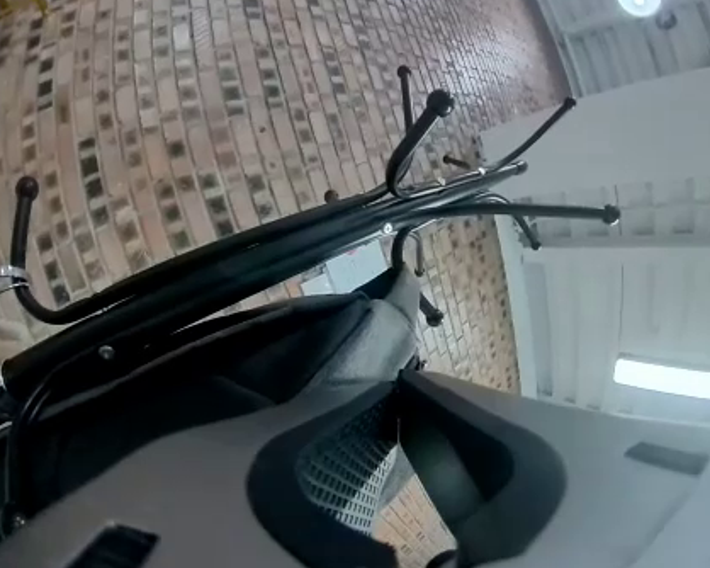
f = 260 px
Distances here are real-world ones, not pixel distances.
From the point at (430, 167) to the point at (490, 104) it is 75.6 centimeters.
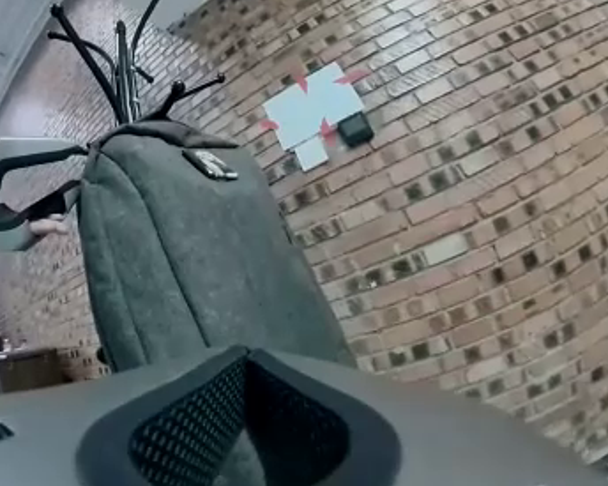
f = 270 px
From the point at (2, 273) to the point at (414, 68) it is 387.4 centimeters.
